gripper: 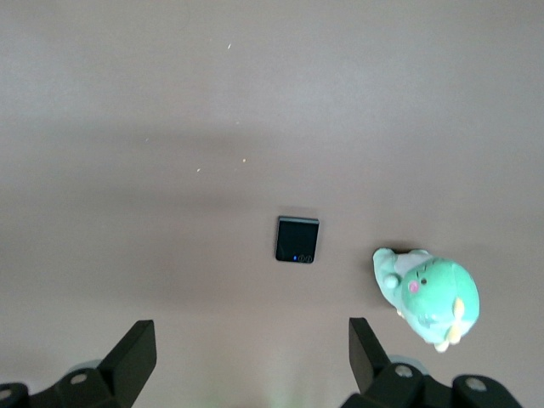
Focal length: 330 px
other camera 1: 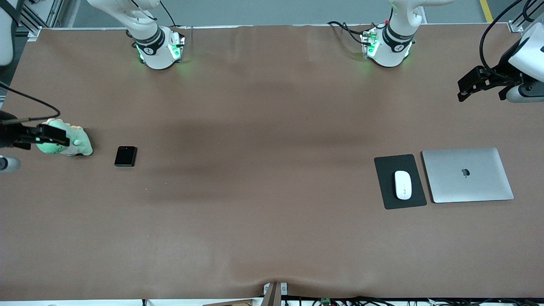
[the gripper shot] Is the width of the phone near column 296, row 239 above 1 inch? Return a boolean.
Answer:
True
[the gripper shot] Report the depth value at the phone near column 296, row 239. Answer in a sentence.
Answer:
The distance from the camera to the phone near column 296, row 239 is 23.3 inches.
